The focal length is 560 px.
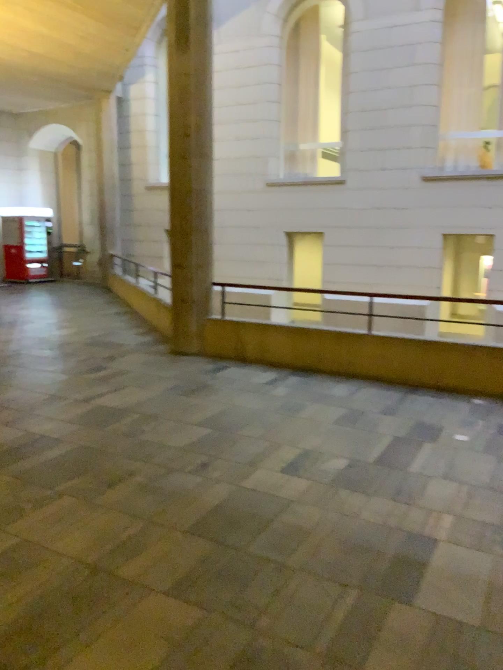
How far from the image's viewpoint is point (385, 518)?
307 centimetres

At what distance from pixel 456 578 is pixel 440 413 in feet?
8.15

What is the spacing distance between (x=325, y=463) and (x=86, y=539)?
165 centimetres

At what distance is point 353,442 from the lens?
4164 millimetres

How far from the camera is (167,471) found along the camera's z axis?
142 inches

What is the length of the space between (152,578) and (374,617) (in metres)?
0.97

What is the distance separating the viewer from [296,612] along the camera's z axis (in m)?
2.30

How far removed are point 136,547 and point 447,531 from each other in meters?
1.61

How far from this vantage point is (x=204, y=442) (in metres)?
4.11

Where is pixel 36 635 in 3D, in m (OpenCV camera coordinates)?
(-0.82, 1.18, 2.14)

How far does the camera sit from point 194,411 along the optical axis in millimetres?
4793

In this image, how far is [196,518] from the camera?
119 inches

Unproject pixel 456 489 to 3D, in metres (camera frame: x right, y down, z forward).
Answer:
(1.25, 0.99, 3.42)

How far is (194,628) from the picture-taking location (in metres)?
2.19

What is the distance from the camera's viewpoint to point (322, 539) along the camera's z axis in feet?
9.36

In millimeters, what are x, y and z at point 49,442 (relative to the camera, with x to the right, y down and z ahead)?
(-1440, 824, 4023)
